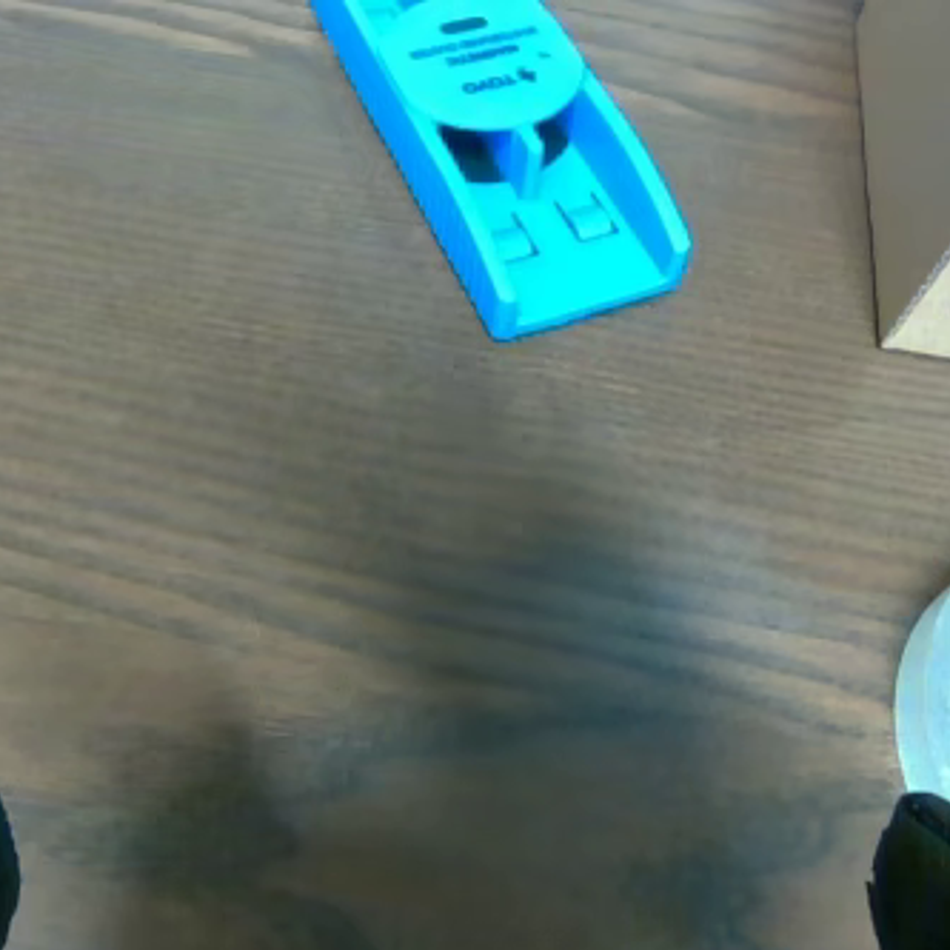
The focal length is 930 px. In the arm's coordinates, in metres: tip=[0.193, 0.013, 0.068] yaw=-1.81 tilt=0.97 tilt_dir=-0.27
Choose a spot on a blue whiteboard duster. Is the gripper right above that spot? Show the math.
Blue whiteboard duster: pixel (534, 184)
Spot straight below the gripper: (409, 921)
Error right in the image ≈ 0.027 m
Error up in the image ≈ 0.171 m
Image right, in the arm's axes = (cos(yaw), sin(yaw)) = (cos(-1.81), sin(-1.81)) = (-0.237, -0.972)
Image up, in the arm's axes = (-sin(yaw), cos(yaw)) = (0.972, -0.237)
Move = error right * image right + error up * image up = 0.027 * (-0.237, -0.972) + 0.171 * (0.972, -0.237) = (0.160, -0.067) m
New position = tip + move = (0.193, 0.013) + (0.160, -0.067) = (0.353, -0.054) m
Length of the move = sqrt(0.160^2 + (-0.067)^2) = 0.173 m
Lined up (within 0.02 m)? 0.173 >= 0.02, so no
